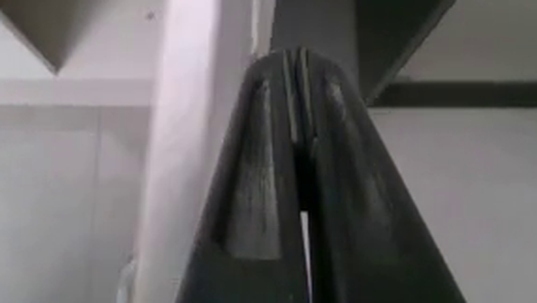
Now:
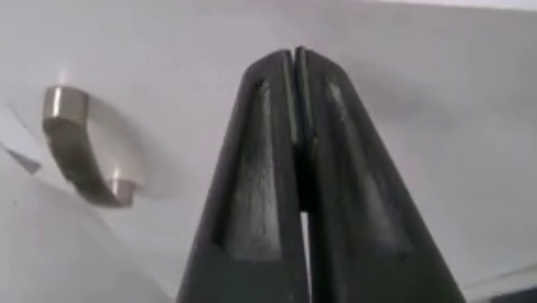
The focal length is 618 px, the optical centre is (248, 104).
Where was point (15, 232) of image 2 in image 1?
out of view
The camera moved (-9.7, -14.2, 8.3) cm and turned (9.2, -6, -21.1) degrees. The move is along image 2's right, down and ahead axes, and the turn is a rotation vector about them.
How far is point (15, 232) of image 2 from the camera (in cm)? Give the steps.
Match in image 1: out of view, so can't triangulate
Depth by eye ≈ 101.7 cm
